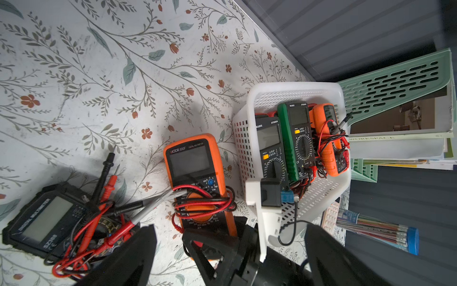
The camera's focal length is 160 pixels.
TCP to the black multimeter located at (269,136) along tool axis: 23 cm
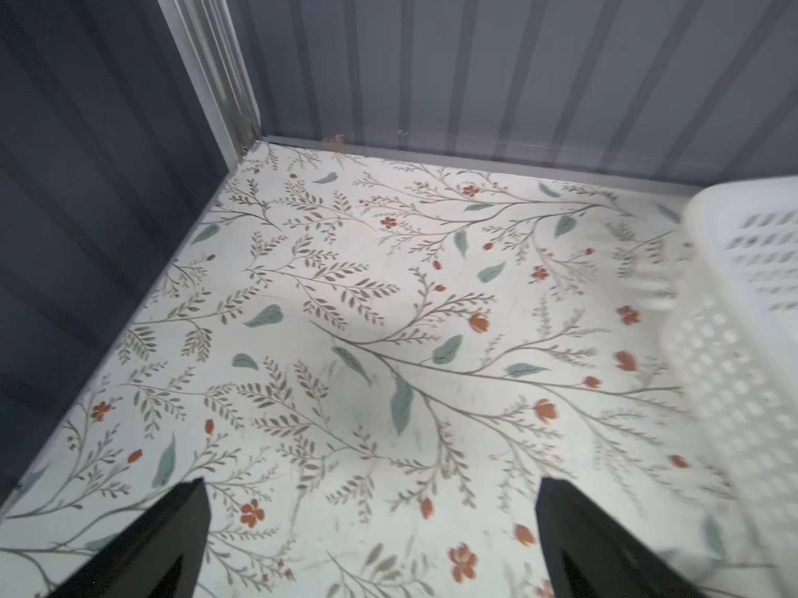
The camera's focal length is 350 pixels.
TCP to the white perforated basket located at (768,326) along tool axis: 7 cm
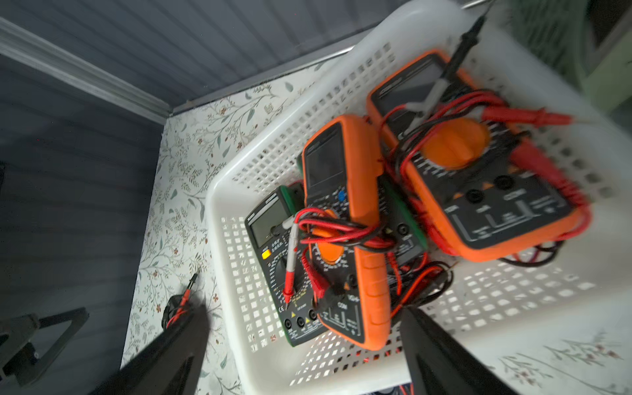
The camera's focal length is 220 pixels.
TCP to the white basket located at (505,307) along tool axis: 5 cm
